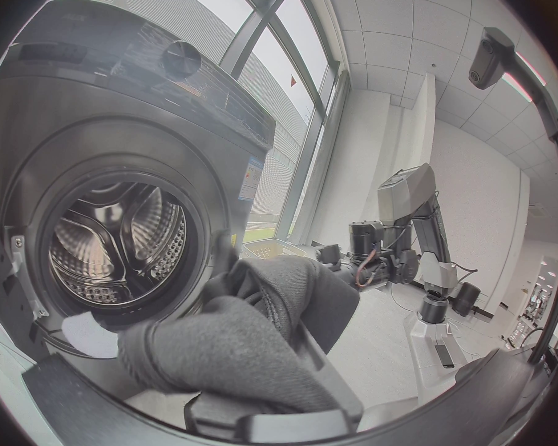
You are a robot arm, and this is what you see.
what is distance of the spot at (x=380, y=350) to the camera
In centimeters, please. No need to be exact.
Close to 68 centimeters.
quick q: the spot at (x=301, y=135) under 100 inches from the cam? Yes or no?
yes
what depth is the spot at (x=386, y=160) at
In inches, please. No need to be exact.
The spot at (x=386, y=160) sits about 81 inches away.
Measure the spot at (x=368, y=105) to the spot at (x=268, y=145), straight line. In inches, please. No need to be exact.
It's about 107 inches.
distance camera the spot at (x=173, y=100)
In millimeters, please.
It's 169 millimeters away.
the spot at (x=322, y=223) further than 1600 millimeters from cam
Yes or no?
yes
